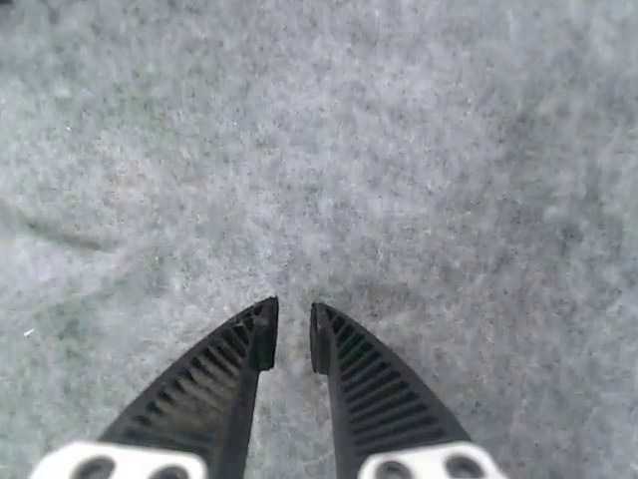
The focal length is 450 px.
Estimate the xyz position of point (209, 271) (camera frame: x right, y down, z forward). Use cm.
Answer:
(-3.6, 1.0, 13.8)

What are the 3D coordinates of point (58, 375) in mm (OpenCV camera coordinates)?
(-80, 40, 133)

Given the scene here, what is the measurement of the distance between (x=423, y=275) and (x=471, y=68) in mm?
70

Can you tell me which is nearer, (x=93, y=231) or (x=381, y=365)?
(x=381, y=365)

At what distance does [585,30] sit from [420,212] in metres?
0.084

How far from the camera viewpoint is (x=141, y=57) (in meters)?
0.147

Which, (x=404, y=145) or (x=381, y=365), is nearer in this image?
(x=381, y=365)

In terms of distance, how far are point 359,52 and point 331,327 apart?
0.091m

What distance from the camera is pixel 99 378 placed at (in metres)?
0.133

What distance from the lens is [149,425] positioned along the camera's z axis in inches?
3.33

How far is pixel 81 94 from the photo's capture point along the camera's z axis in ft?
0.477

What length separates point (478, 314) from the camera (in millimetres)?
137

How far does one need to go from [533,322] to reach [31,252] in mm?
154

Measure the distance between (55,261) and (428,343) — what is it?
11.6cm

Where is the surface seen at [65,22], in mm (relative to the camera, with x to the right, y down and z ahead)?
(-87, -72, 149)

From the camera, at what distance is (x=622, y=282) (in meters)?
0.138

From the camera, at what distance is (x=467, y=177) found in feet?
0.467

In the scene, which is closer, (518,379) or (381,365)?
(381,365)

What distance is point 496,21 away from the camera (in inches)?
5.89

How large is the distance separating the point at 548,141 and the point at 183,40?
12.2 centimetres

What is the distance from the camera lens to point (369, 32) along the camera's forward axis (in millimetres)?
149
